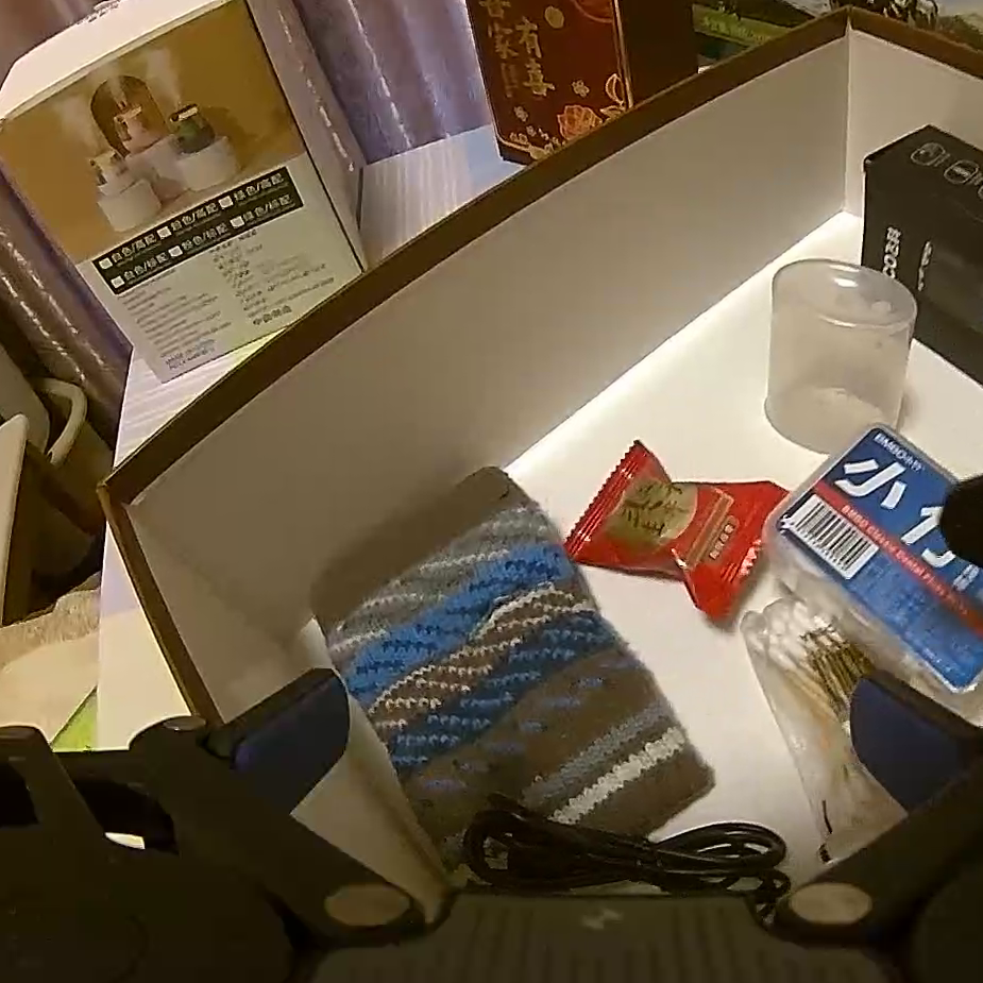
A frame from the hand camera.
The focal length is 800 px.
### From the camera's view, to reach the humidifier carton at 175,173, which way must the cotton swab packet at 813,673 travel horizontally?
left

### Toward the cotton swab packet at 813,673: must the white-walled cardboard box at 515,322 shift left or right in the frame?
right

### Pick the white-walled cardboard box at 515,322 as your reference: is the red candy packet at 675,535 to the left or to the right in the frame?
right

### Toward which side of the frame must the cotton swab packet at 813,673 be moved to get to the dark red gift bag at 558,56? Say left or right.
left

